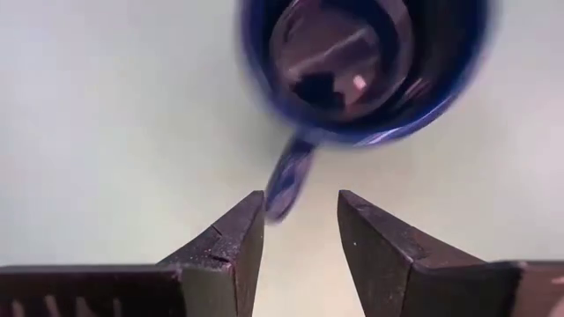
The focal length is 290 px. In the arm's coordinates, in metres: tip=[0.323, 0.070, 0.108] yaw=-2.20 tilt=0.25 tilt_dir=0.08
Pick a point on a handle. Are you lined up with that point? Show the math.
Handle: pixel (286, 180)
Going straight down, the gripper lands at: (319, 157)
Gap right in the image ≈ -0.015 m
Gap up in the image ≈ -0.001 m
Image right, in the arm's axes = (cos(yaw), sin(yaw)) = (cos(-2.20), sin(-2.20)) = (-0.589, -0.808)
Image up, in the arm's axes = (-sin(yaw), cos(yaw)) = (0.808, -0.589)
Move = gap right × image right + gap up × image up = -0.015 × (-0.589, -0.808) + (-0.001) × (0.808, -0.589) = (0.008, 0.013) m
Target = tip + move = (0.323, 0.070) + (0.008, 0.013) = (0.331, 0.083) m
Length of the move = √(0.008² + 0.013²) = 0.015 m
Lined up (within 0.02 m)? 0.015 < 0.02, so yes
